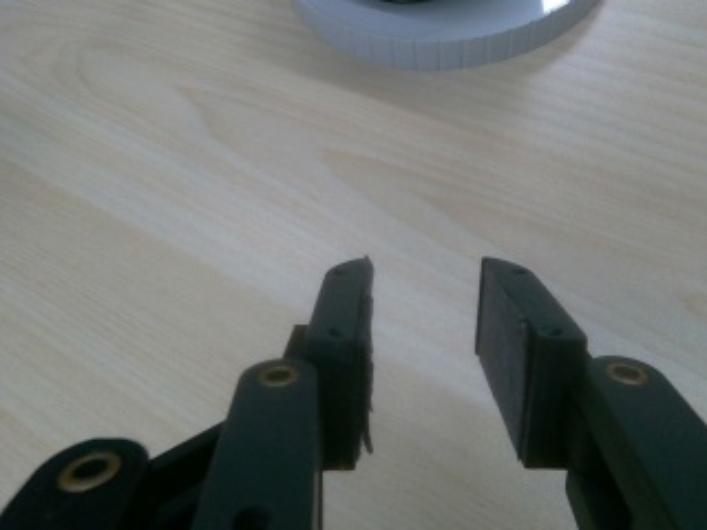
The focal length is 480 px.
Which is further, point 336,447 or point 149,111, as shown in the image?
point 149,111

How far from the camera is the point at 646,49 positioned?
0.638 feet

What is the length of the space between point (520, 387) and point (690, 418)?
0.078 ft

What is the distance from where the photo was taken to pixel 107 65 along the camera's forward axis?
24.9 centimetres

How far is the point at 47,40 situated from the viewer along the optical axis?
0.266 meters

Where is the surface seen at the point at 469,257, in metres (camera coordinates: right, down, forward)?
(0.042, -0.003, 0.172)

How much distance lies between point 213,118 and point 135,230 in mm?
61

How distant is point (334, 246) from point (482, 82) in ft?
0.316

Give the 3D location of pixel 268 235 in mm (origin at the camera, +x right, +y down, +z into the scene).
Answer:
(-33, -12, 191)

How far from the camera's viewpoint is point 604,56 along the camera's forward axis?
0.197 m

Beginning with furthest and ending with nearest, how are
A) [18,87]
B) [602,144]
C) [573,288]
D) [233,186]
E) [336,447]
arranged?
[18,87] > [233,186] > [602,144] > [573,288] > [336,447]

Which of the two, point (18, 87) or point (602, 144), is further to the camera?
point (18, 87)

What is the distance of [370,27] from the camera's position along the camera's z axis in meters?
0.206

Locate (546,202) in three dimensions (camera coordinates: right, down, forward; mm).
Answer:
(72, -23, 175)

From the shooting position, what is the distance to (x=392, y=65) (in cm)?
21.3

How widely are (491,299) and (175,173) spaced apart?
0.165 metres

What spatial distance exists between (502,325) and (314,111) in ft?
0.511

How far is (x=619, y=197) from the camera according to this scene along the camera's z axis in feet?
0.559

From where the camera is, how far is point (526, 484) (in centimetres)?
14.0

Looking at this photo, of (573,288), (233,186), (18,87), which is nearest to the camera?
(573,288)

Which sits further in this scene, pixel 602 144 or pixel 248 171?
pixel 248 171

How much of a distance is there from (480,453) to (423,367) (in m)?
0.032

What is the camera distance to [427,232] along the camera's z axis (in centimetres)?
17.9
